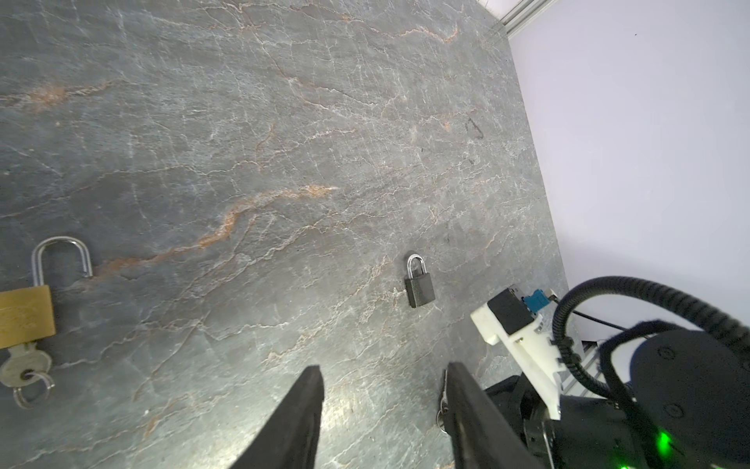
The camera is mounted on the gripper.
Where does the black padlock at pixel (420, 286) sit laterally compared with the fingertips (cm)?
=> 4.5 to the right
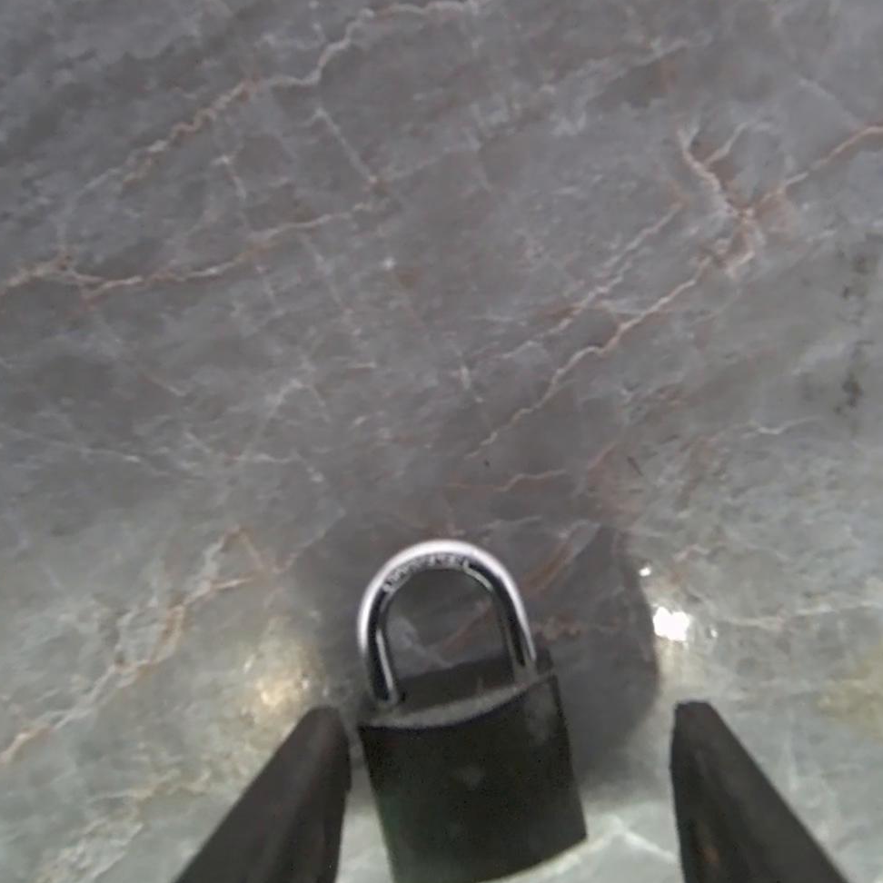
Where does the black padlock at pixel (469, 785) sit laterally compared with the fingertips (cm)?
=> 0.4 to the left
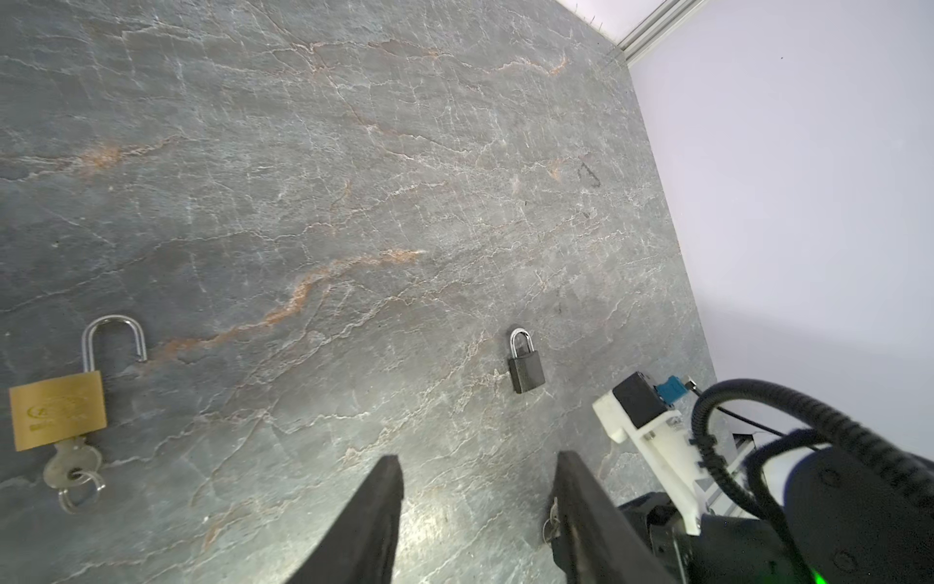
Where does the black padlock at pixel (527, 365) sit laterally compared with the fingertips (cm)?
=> 5.0 to the right
